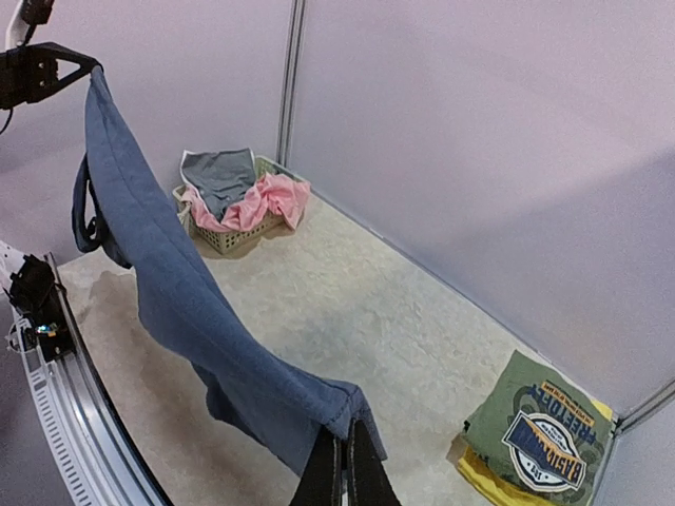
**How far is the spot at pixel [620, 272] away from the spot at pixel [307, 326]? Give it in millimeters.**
607

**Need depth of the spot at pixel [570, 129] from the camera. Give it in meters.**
0.504

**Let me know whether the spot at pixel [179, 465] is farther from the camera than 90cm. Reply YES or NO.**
NO.

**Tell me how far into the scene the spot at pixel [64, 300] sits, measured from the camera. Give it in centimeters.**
59.5

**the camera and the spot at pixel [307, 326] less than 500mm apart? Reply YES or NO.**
NO.

